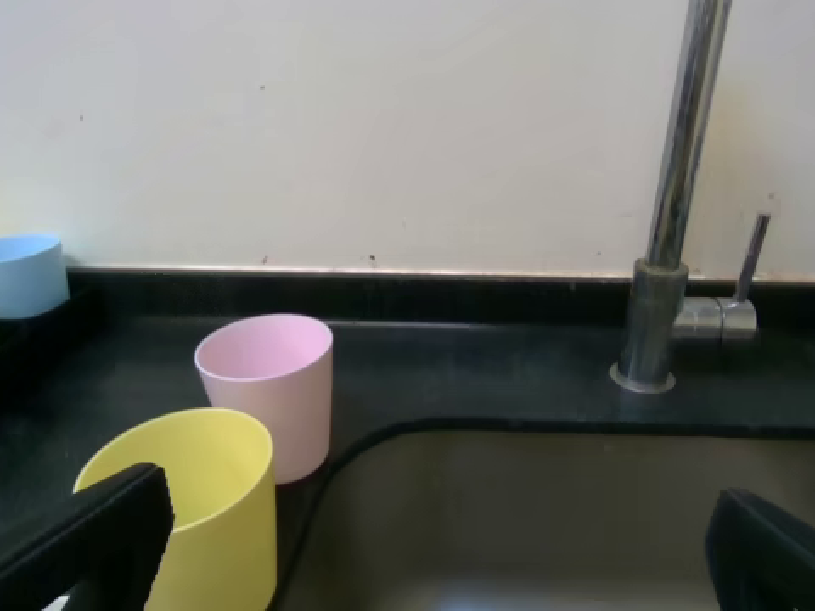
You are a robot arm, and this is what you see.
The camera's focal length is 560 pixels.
In the comparison of the yellow cup located at x=209, y=443 and the chrome tap located at x=666, y=316, the gripper's nearest is the yellow cup.
Straight-line range from the fingertips to the pink plastic cup located at x=262, y=358: 0.267 m.
The gripper's vertical error to the steel sink basin located at x=472, y=520, expressed in its own frame, is 0.190 m down.
In the pointing direction, the distance still to close between the jaws and the steel sink basin located at x=472, y=520 is 0.163 m.
Horizontally, the steel sink basin located at x=472, y=520 is offset from the gripper to the right.
